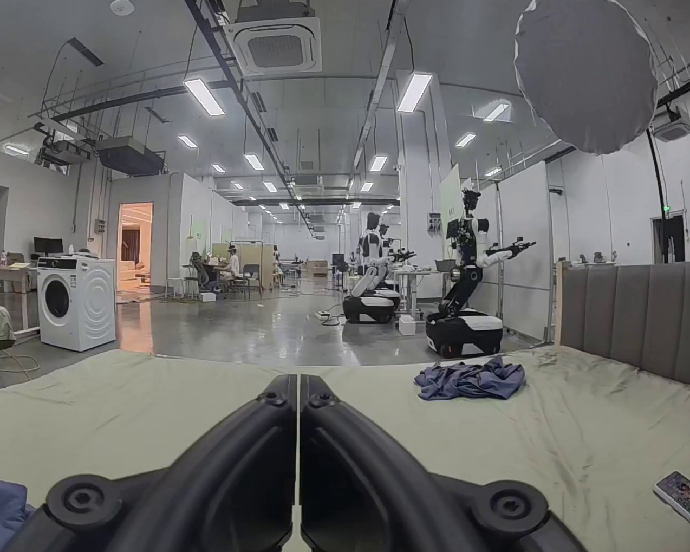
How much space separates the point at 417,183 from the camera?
6.34m

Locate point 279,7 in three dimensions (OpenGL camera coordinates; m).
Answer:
(-0.598, 2.841, -2.360)

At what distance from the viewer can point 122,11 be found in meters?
1.60

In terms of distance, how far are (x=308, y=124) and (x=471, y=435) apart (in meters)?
8.25

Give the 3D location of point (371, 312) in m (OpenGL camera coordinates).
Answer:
(0.370, -0.506, -4.272)

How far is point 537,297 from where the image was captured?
2770 mm

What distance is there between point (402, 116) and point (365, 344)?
5.40m

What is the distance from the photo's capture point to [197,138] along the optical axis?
22.524 feet

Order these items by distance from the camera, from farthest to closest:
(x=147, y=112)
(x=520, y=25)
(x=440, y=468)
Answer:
1. (x=147, y=112)
2. (x=520, y=25)
3. (x=440, y=468)

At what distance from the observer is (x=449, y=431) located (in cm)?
62.1

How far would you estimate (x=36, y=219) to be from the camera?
418.6cm

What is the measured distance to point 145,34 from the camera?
11.754 feet

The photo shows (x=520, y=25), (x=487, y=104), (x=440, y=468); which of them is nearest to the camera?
(x=440, y=468)

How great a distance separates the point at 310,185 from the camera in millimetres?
7843

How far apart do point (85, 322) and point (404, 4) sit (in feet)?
16.87

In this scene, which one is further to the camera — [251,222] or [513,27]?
[251,222]

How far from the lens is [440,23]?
414.6 centimetres

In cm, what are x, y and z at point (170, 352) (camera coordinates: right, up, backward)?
(-163.2, -77.4, -255.9)

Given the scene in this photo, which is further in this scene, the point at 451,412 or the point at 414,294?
the point at 414,294

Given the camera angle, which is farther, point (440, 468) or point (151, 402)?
point (151, 402)

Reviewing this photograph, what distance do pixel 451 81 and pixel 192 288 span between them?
7.83 m

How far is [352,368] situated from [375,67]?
6.78 m

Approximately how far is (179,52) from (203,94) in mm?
2094
